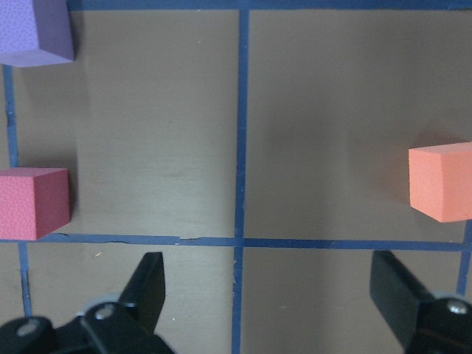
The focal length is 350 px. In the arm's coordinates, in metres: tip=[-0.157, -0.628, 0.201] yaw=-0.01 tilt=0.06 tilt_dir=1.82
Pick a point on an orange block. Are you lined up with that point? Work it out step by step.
Orange block: pixel (441, 167)
Where the gripper would land: (260, 185)
Offset right in the picture ≈ 0.153 m
Offset up in the picture ≈ 0.024 m
Picture right, in the arm's axes = (cos(yaw), sin(yaw)) = (cos(-0.01), sin(-0.01)) = (1.000, -0.010)
Picture up, in the arm's axes = (-sin(yaw), cos(yaw)) = (0.010, 1.000)
Move = offset right × picture right + offset up × picture up = 0.153 × (1.000, -0.010) + 0.024 × (0.010, 1.000) = (0.153, 0.022) m
Target = tip + move = (-0.157, -0.628) + (0.153, 0.022) = (-0.004, -0.606) m
Length of the move = √(0.153² + 0.022²) = 0.155 m
Lined up (within 0.02 m)? 0.155 ≥ 0.02, so no
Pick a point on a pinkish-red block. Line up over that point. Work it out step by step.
Pinkish-red block: pixel (33, 193)
Where the gripper would land: (260, 185)
Offset right in the picture ≈ -0.204 m
Offset up in the picture ≈ 0.006 m (as if seen from straight overhead; perspective puts the point's pixel below the landing spot)
Picture right, in the arm's axes = (cos(yaw), sin(yaw)) = (cos(-0.01), sin(-0.01)) = (1.000, -0.010)
Picture up, in the arm's axes = (-sin(yaw), cos(yaw)) = (0.010, 1.000)
Move = offset right × picture right + offset up × picture up = -0.204 × (1.000, -0.010) + 0.006 × (0.010, 1.000) = (-0.204, 0.008) m
Target = tip + move = (-0.157, -0.628) + (-0.204, 0.008) = (-0.361, -0.620) m
Length of the move = √((-0.204)² + 0.008²) = 0.204 m
Lined up to begin with (within 0.02 m)? 0.204 ≥ 0.02, so no
